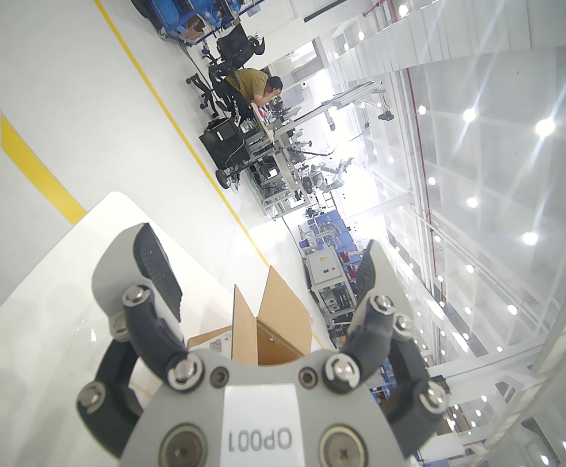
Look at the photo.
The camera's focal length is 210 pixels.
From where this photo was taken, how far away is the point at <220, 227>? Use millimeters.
2149 mm

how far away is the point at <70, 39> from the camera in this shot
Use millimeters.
1138 mm

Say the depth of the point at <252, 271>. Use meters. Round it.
2.45 m

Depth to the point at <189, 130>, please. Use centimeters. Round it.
232 cm

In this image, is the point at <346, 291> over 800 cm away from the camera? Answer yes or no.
no

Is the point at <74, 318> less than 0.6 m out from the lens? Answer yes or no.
yes

